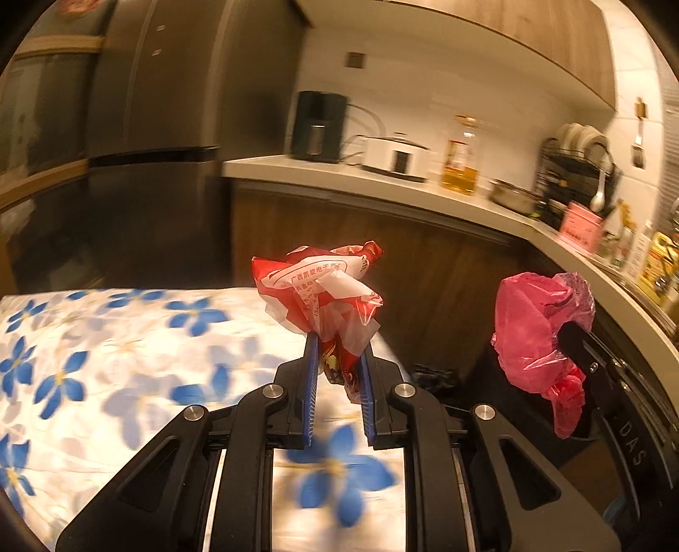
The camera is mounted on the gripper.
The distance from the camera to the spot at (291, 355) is 314 millimeters.
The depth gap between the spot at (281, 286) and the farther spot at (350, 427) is 111 millimeters.
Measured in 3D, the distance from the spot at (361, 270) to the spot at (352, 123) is 1206 millimeters.
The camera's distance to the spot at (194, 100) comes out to 514 millimeters.
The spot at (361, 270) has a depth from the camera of 122 millimeters.
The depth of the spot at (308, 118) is 892 millimeters.
